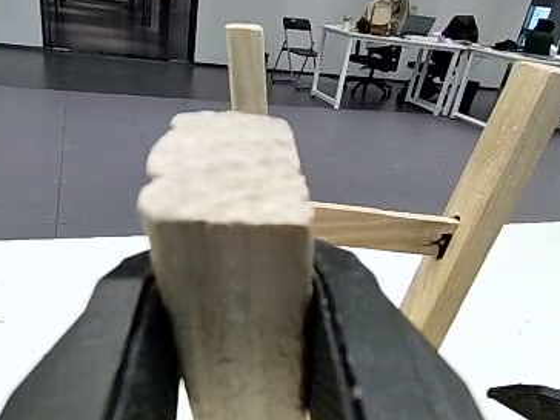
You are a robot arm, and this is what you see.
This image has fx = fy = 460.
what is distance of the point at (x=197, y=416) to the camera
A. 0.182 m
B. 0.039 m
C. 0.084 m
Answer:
C. 0.084 m
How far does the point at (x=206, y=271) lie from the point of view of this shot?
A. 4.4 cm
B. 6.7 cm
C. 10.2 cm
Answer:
B. 6.7 cm
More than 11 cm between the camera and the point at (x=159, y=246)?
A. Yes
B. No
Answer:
B. No
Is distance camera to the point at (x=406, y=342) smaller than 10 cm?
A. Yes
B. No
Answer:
A. Yes
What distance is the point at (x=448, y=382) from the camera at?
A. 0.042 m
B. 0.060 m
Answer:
B. 0.060 m
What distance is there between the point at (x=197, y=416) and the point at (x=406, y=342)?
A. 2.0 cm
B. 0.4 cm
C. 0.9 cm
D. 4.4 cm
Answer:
D. 4.4 cm
